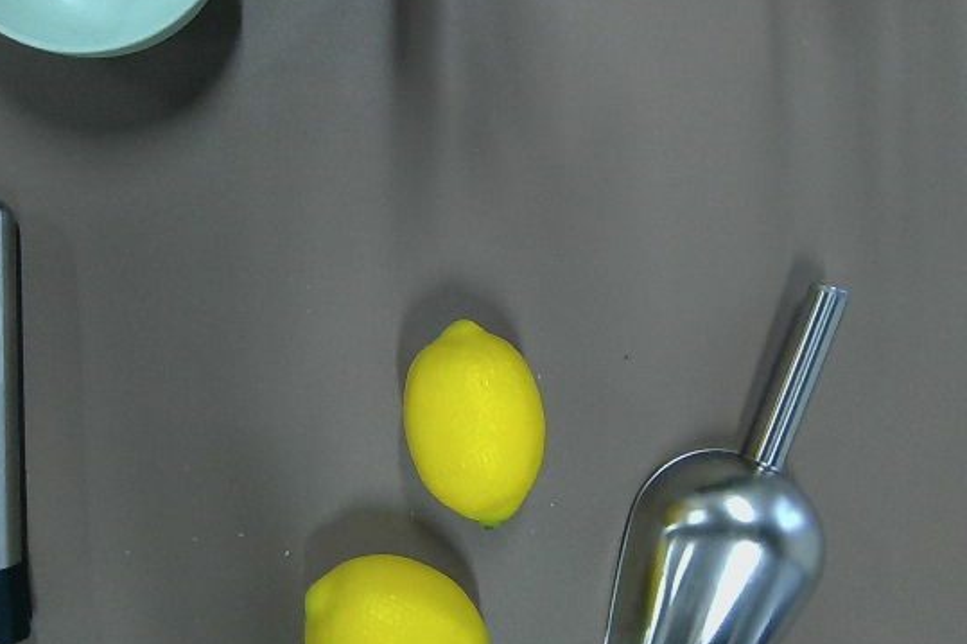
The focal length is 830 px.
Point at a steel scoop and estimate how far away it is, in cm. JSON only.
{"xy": [722, 555], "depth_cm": 39.6}
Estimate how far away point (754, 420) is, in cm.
42.1
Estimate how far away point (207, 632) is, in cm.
40.4
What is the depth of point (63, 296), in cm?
40.9
